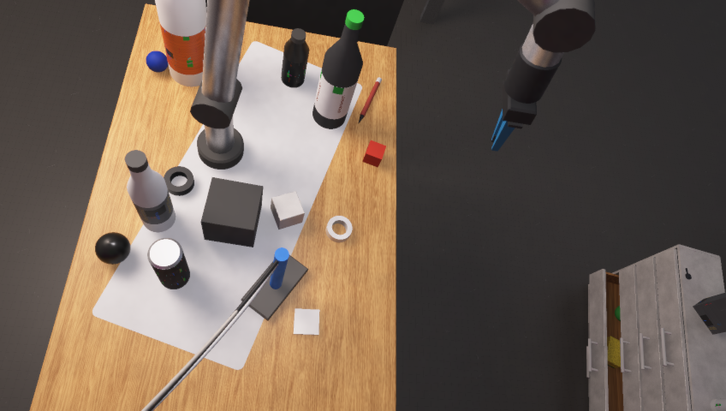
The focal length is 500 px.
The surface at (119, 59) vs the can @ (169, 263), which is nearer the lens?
the can @ (169, 263)
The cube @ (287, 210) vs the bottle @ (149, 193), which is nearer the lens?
the bottle
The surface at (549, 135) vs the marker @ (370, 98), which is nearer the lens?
the marker @ (370, 98)
